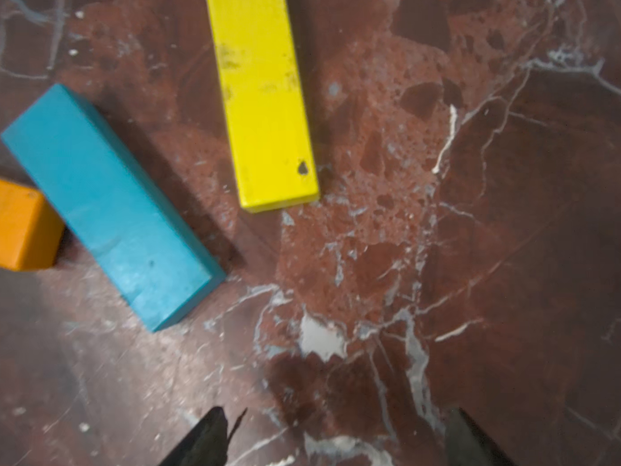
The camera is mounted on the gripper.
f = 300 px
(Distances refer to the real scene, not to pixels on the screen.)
The estimated distance from point (x=615, y=429) to point (x=389, y=284) is 10.2 cm.
The camera is separated from point (x=308, y=335) by 11.8 cm.
Seen from the camera, point (x=618, y=265) lies at a depth of 11.0 cm.
In camera coordinates, point (x=618, y=15) has a depth of 11.9 cm.
The distance from the camera to point (x=389, y=284) is 11.7 cm.
Along the camera's viewing axis, point (x=476, y=72) is 12.2 cm out.
